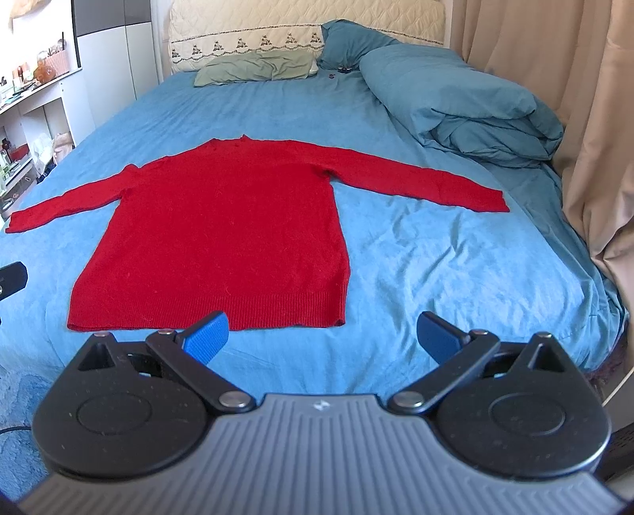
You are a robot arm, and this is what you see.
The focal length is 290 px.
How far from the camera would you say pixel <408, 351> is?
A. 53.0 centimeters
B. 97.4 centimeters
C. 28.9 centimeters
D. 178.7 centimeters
C.
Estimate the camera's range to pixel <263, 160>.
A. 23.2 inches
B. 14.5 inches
A.
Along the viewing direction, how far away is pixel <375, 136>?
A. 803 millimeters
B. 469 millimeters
A.
